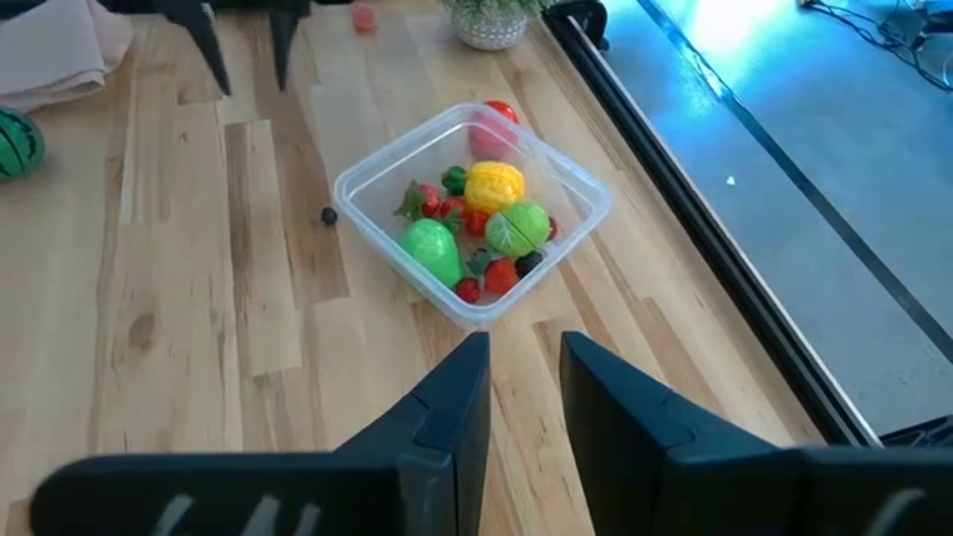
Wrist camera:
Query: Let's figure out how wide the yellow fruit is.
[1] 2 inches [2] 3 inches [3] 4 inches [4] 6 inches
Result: 1
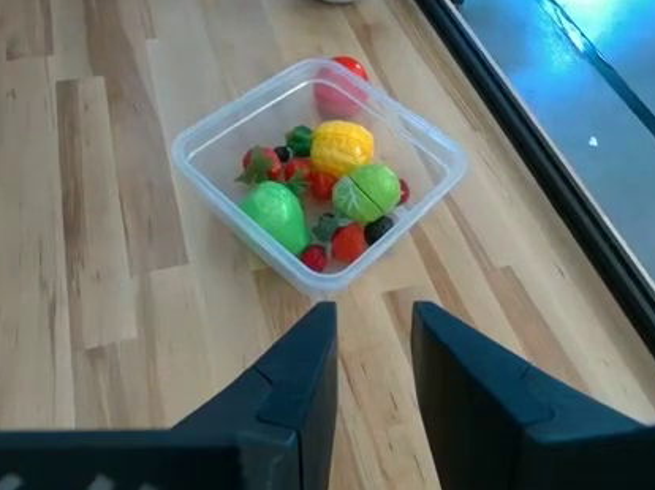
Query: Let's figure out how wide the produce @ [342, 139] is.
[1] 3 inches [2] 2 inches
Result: 2
